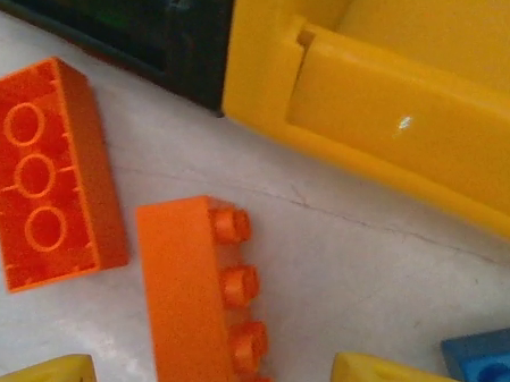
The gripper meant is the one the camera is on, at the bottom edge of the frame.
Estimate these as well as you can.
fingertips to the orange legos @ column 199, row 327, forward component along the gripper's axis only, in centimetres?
The orange legos @ column 199, row 327 is 1.4 centimetres ahead.
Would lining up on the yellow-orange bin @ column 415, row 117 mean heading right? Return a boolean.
True
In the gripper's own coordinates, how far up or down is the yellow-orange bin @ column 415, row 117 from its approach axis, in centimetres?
You'd move 5.2 centimetres up.
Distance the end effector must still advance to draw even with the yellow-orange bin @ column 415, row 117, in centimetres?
That'd be 1.3 centimetres.
